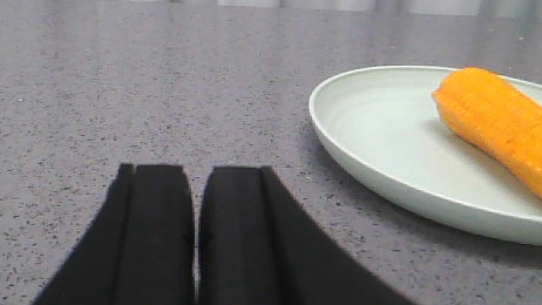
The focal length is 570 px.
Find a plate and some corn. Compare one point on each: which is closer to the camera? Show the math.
Plate: pixel (377, 123), depth ≈ 38.7 cm
Corn: pixel (481, 106), depth ≈ 33.5 cm
Depths: 33.5 < 38.7
Closer to the camera: corn
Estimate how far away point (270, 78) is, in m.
0.47
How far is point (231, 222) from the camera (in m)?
0.10
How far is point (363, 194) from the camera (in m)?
0.31
